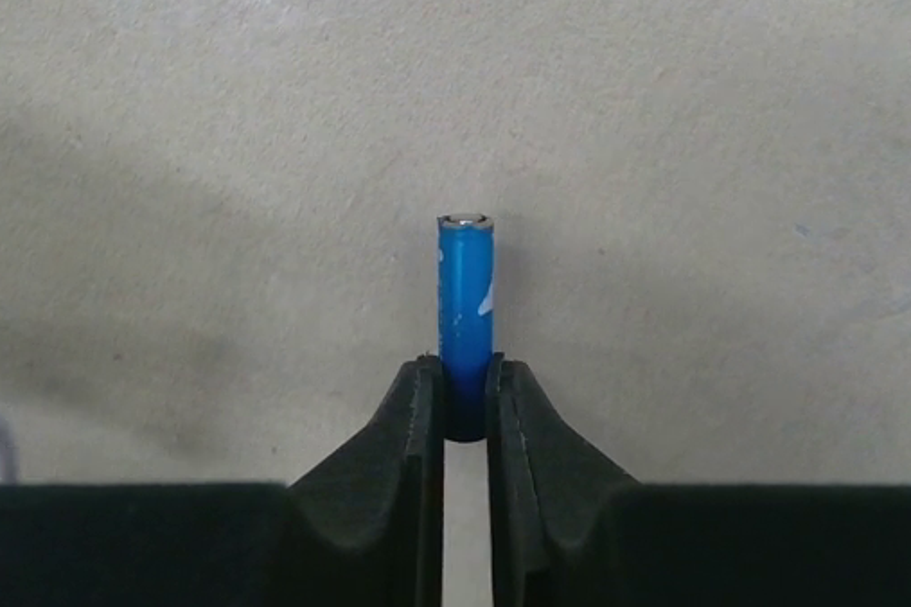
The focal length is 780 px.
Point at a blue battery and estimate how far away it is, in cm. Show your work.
Pixel: (462, 227)
Opposite edges: (466, 214), (466, 440)
Apparent size = 440 - 214 = 226 px
Actual size: about 4.1 cm
Distance from the camera = focal length * actual size / apparent size = 780 * 4.1 / 226 = 14.2 cm
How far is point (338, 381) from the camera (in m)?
0.17
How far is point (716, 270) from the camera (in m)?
0.17
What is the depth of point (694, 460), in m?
0.17
